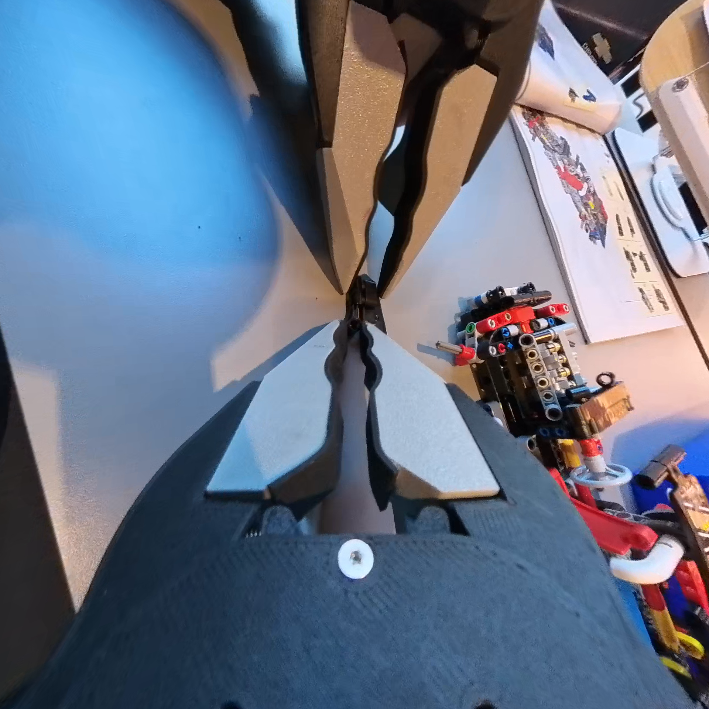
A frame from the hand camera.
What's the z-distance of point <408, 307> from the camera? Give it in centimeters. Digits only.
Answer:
18.0
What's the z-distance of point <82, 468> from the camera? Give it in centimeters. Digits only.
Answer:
10.0
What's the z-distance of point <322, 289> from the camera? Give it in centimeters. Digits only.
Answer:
15.7
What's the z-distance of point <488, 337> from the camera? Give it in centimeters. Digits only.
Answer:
16.9
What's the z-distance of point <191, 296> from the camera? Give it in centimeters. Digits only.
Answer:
12.8
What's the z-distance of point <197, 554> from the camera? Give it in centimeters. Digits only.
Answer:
5.3
